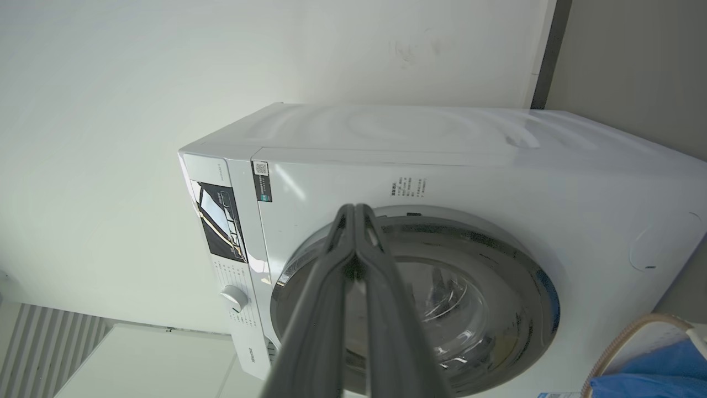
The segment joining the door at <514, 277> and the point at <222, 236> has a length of 18.7 in.
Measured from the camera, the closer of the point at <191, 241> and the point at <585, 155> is the point at <585, 155>.
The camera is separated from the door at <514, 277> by 15.4 in.
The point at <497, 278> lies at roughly 15.9 in from the camera.
